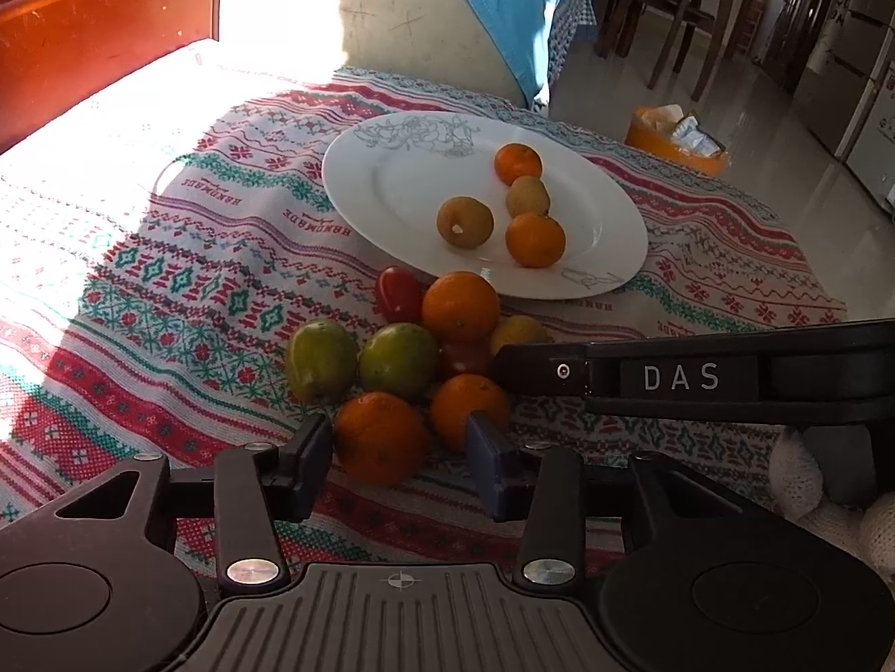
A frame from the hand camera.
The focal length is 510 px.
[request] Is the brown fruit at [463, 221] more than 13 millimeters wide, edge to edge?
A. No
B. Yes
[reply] B
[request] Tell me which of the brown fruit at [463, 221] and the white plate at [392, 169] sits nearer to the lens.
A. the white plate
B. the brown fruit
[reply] B
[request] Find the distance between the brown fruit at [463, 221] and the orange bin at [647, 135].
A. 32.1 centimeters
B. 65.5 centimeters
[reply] B
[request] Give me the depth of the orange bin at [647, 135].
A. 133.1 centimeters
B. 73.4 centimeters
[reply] B
